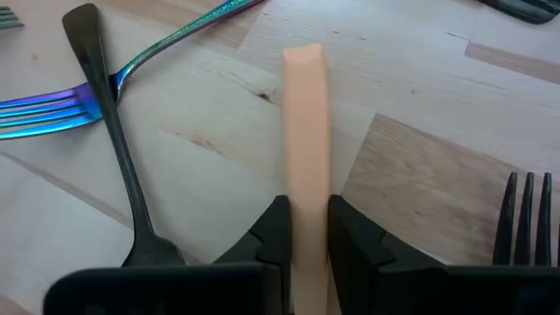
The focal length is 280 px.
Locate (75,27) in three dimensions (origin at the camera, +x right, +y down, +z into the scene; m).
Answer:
(-0.110, -0.070, 0.148)

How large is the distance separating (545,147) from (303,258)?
106 mm

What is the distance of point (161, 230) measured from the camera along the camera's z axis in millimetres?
115

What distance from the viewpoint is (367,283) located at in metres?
0.063

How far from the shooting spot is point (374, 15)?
0.138m

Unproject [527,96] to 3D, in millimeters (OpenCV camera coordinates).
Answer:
(104, -27, 119)

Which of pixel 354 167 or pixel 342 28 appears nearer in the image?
pixel 354 167

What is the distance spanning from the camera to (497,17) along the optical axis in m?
0.132

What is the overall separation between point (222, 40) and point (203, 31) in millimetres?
12

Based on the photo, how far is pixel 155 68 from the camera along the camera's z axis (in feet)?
0.462

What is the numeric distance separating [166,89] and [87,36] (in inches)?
2.17

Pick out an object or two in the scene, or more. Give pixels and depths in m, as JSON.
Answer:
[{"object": "black fork handle", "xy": [124, 158], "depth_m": 0.123}, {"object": "iridescent blue fork", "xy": [52, 108], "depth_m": 0.130}, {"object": "orange-handled fork", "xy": [306, 149], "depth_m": 0.108}]

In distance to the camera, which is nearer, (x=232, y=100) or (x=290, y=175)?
(x=290, y=175)

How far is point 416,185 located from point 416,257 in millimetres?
57

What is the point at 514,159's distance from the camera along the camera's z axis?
0.365 feet

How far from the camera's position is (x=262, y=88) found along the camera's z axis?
0.131 metres

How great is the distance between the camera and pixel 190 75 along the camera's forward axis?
13.8 centimetres
